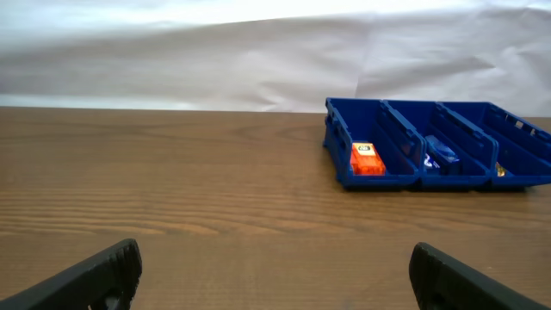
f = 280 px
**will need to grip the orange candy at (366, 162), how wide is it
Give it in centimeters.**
About 4 centimeters

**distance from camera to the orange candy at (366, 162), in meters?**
About 0.40 meters

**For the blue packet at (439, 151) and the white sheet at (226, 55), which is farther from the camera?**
The white sheet

